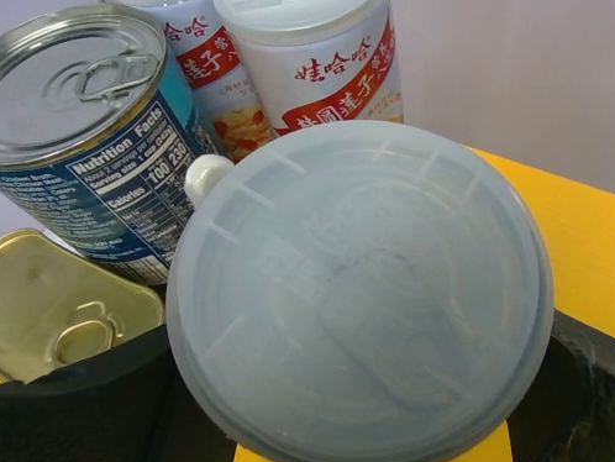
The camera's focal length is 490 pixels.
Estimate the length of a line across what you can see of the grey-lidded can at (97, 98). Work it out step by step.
Actual size ≈ 8.9 cm
Opposite edges: (48, 226), (132, 10)
Size in pixels = √((132 − 48)² + (226 − 10)²) = 232 px
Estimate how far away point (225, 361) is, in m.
0.072
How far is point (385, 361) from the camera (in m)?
0.073
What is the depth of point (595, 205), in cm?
25.3
